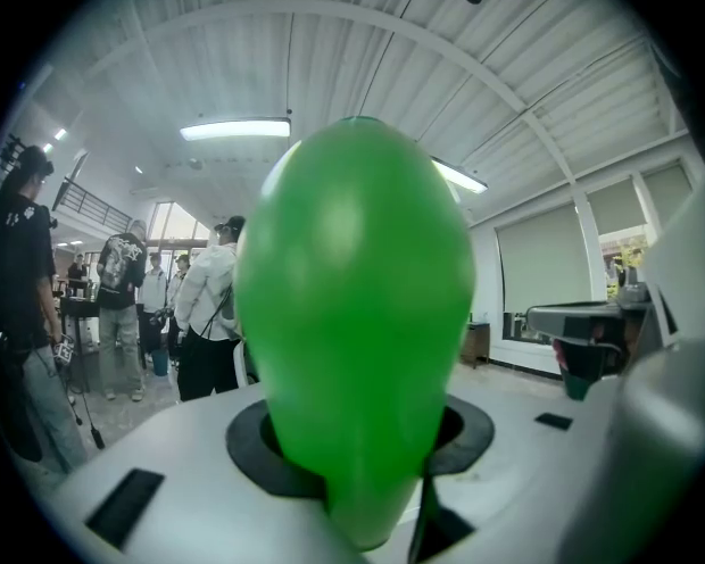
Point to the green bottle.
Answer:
[357, 333]

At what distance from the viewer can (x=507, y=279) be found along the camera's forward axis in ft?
9.03

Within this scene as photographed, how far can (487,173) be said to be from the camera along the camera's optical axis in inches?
76.13

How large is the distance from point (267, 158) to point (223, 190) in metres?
1.33

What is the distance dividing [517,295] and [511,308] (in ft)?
0.99

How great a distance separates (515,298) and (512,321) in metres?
0.45

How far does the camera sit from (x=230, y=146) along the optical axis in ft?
5.62

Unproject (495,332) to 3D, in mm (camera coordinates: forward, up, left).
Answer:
(2753, -1012, -2855)

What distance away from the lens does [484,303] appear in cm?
307.0

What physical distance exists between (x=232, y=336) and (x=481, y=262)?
4.29 metres

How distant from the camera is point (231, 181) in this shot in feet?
7.86

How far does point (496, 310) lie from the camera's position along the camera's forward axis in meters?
2.81

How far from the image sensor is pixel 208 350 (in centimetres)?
72.8

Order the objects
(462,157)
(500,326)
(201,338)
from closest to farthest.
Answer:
(201,338) < (462,157) < (500,326)

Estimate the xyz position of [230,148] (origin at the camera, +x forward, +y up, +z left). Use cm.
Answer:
(174.6, 185.3, 170.2)

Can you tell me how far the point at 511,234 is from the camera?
2.68 metres

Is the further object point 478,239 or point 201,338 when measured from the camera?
point 478,239
